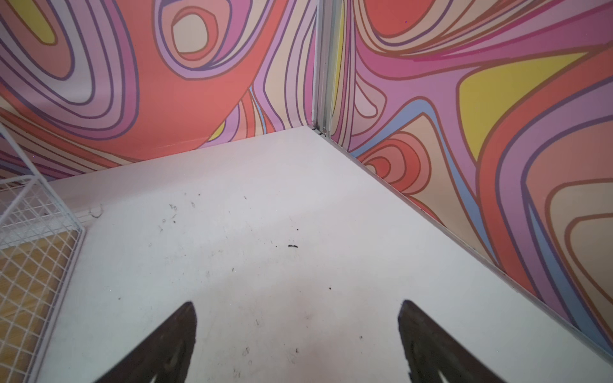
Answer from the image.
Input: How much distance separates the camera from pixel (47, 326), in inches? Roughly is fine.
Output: Around 7 inches.
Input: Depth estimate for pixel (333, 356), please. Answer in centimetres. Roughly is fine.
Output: Somewhere near 17 centimetres.
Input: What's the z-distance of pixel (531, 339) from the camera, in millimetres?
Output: Approximately 180 millimetres.
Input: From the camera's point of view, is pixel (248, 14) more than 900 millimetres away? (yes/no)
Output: No.
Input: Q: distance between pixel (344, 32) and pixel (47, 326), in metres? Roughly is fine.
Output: roughly 0.56 metres
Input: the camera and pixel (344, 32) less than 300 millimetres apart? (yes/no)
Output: No.
